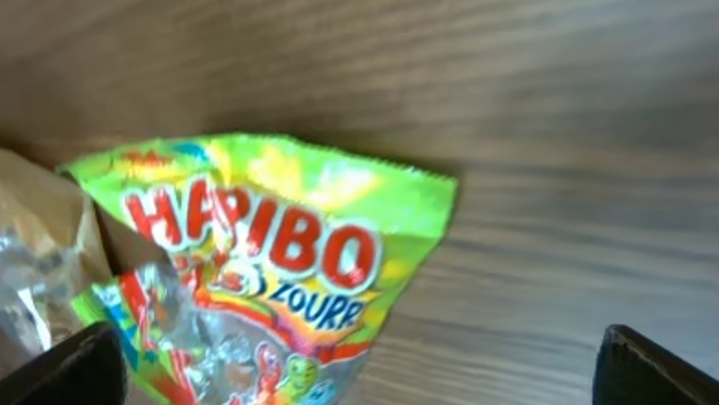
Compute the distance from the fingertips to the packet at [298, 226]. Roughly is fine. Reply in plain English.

approx 128 millimetres

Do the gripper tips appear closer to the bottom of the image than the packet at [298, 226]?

yes

